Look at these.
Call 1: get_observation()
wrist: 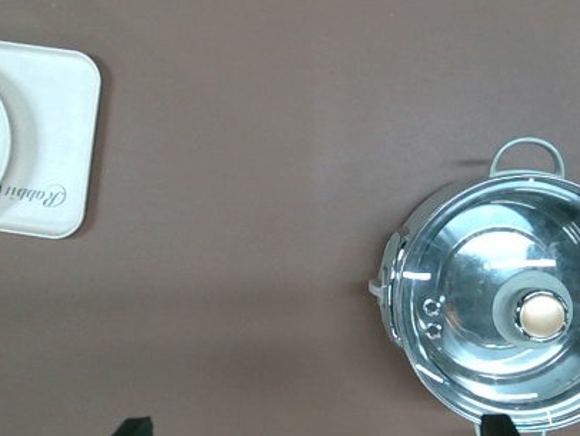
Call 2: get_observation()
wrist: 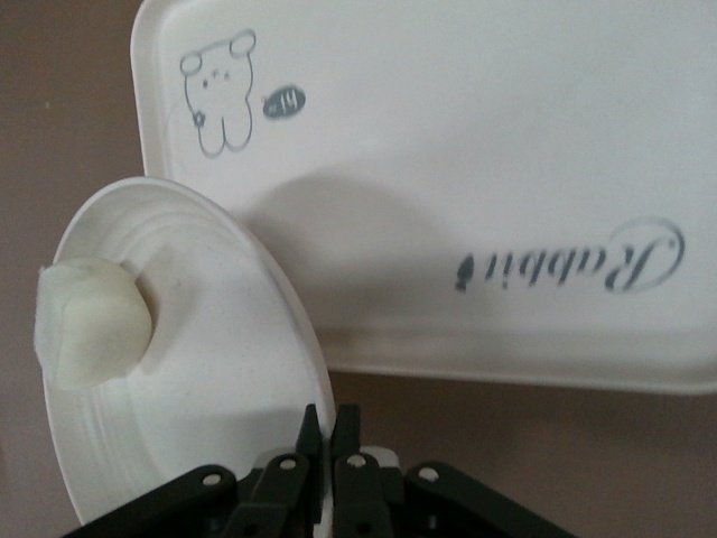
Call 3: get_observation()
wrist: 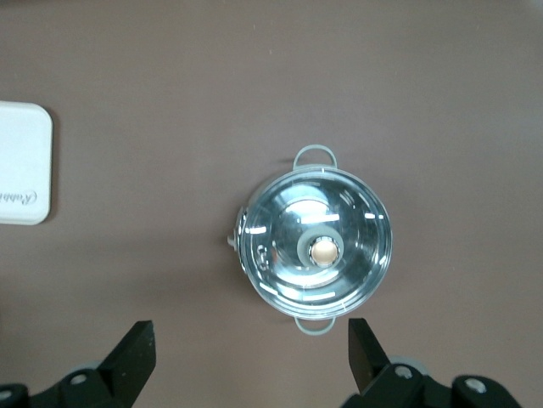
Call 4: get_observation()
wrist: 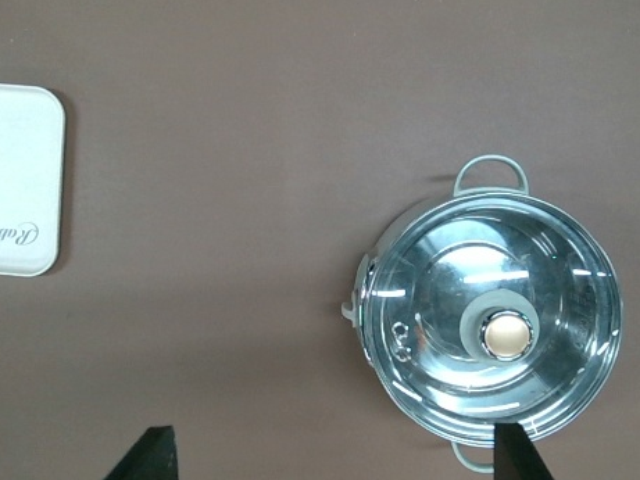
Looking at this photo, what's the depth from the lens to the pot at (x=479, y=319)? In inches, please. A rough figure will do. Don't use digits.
Eighteen inches
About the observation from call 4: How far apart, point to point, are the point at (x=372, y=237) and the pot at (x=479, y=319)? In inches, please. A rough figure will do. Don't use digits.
Eight inches
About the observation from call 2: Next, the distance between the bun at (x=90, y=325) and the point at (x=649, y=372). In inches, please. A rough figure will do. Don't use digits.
Nine inches
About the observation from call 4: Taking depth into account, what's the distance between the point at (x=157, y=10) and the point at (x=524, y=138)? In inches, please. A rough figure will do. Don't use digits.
Eighteen inches
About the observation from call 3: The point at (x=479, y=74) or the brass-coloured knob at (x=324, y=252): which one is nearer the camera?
The brass-coloured knob at (x=324, y=252)
